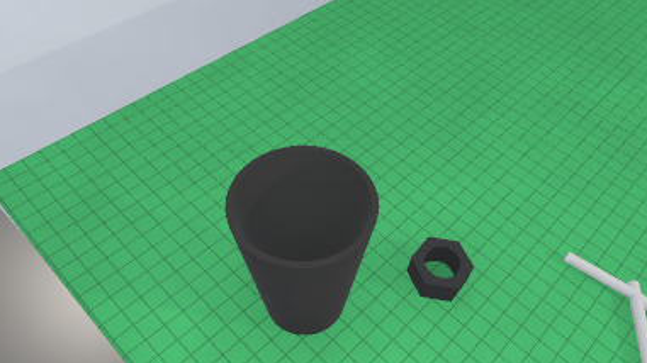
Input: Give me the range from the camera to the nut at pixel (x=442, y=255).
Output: 29.4cm
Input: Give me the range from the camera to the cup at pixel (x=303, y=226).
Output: 26.9cm
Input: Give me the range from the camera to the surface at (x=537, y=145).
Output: 36.6cm
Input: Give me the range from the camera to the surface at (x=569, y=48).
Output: 44.4cm
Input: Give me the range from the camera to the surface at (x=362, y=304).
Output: 28.1cm
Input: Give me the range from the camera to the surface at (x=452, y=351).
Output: 26.4cm
